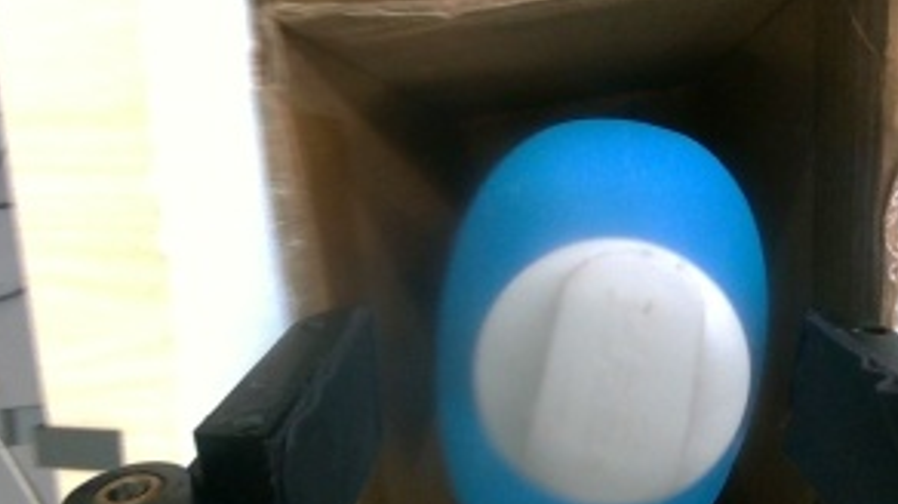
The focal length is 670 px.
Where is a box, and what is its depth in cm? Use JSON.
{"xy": [447, 41], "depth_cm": 11.2}
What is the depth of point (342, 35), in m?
0.112
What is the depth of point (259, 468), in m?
0.066
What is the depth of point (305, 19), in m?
0.104
